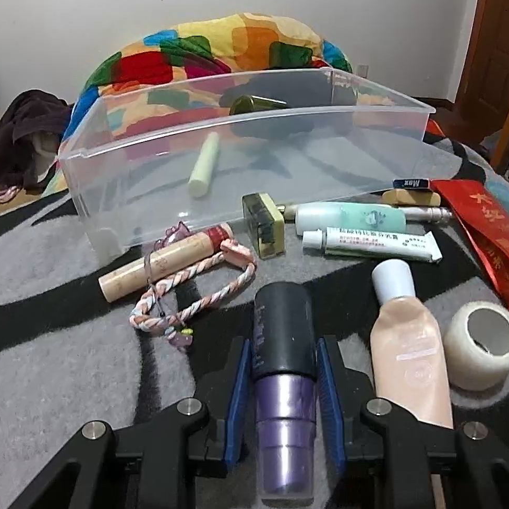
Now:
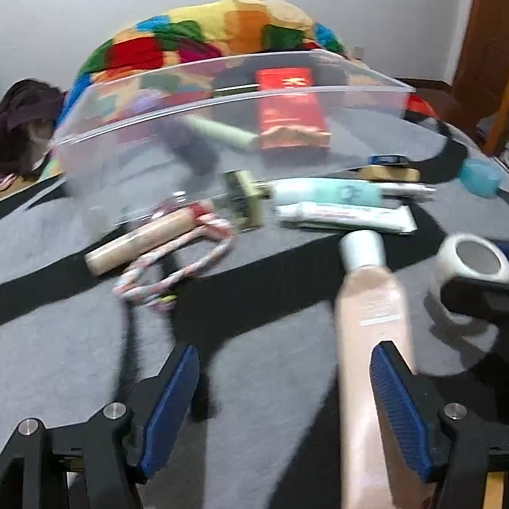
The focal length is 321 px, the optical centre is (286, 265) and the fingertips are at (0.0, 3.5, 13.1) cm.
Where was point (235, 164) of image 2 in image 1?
[253, 185]
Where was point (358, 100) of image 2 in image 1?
[376, 120]
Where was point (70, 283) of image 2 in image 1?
[78, 309]
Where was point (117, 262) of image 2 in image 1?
[130, 288]
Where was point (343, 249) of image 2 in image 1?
[375, 280]
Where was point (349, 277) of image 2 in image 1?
[383, 310]
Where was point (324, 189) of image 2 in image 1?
[349, 214]
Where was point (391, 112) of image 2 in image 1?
[409, 133]
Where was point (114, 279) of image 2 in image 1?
[128, 306]
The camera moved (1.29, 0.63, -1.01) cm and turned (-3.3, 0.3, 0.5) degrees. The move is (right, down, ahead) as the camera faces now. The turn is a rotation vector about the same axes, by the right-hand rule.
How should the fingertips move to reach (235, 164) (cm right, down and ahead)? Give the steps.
In image 1: (253, 185)
Lens distortion: too large to triangulate
Estimated depth ≈ 20.7 cm
Right of the camera ≈ -3.4 cm
Down from the camera ≈ -6.8 cm
Offset = (right, down, depth) − fingertips = (-3.4, -6.8, 20.7) − (0.0, 3.5, 13.1) = (-3.4, -10.3, 7.6) cm
Between the fingers? no
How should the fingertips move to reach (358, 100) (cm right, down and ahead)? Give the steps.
In image 1: (376, 120)
Lens distortion: too large to triangulate
Estimated depth ≈ 20.4 cm
Right of the camera ≈ 5.2 cm
Down from the camera ≈ -11.8 cm
Offset = (right, down, depth) − fingertips = (5.2, -11.8, 20.4) − (0.0, 3.5, 13.1) = (5.2, -15.3, 7.3) cm
Between the fingers? no
